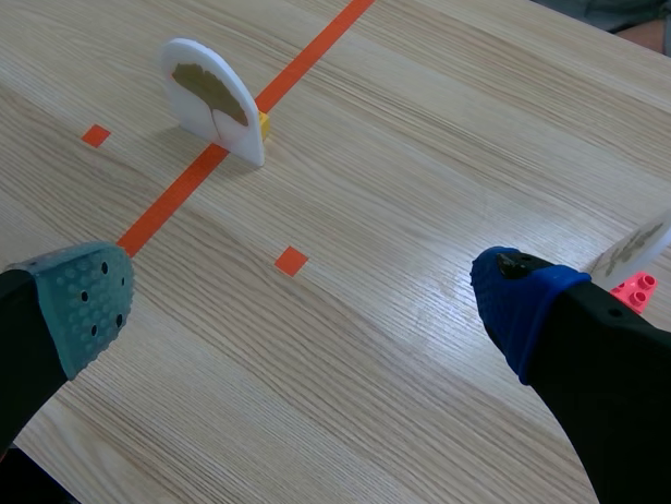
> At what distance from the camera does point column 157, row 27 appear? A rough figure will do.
around 44cm
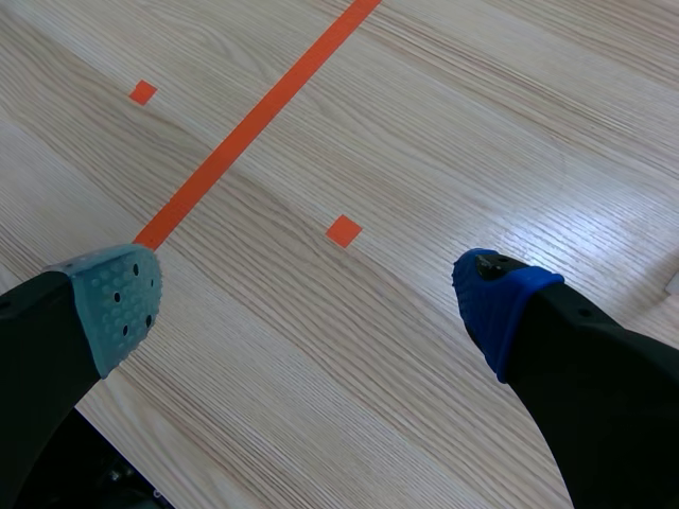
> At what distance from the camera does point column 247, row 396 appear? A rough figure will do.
around 28cm
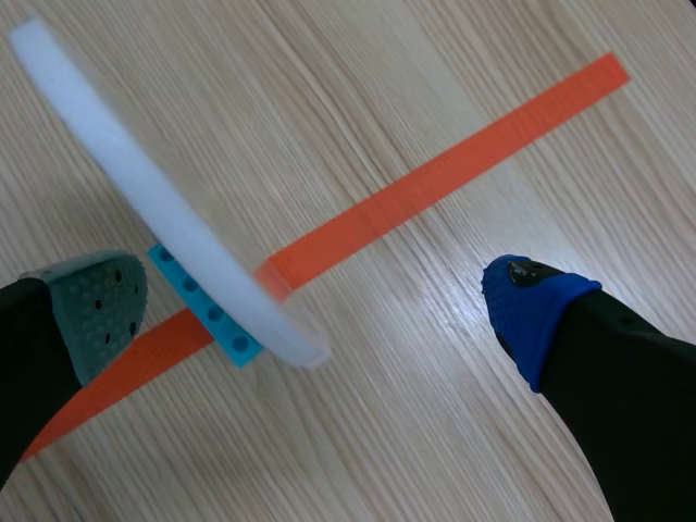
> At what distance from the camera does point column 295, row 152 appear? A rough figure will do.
around 21cm
